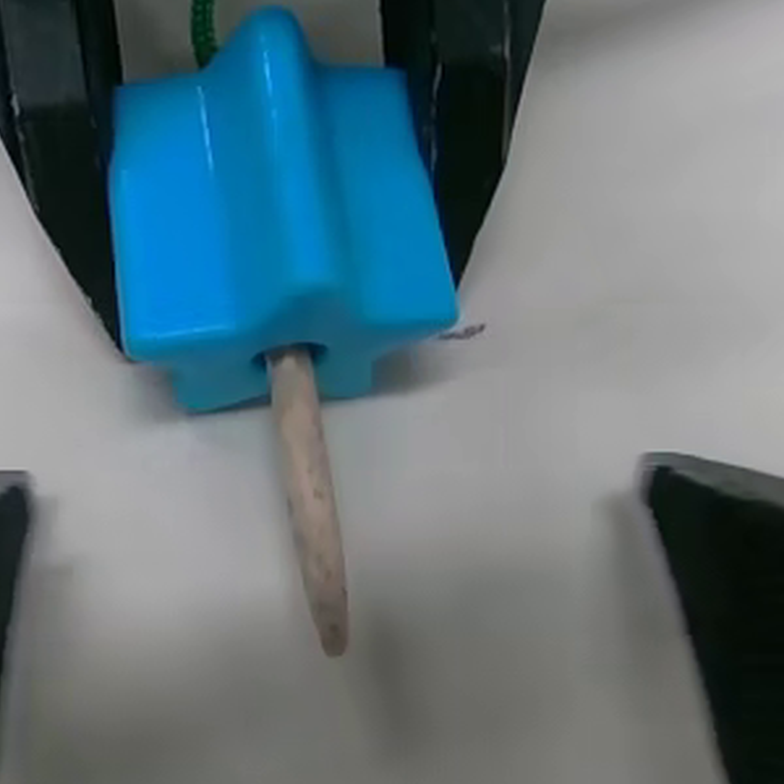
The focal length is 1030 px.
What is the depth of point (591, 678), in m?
0.105
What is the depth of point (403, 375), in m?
0.114
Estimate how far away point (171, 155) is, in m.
0.099
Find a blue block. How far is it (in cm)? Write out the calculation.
Pixel: (273, 192)
Edge pixels: (259, 12), (292, 342)
Size in pixels = √((292 − 259)² + (342 − 12)²) = 332 px
Actual size ≈ 3.2 cm
Depth = focal length × actual size / size in pixels = 1030 × 3.2 / 332 = 9.9 cm
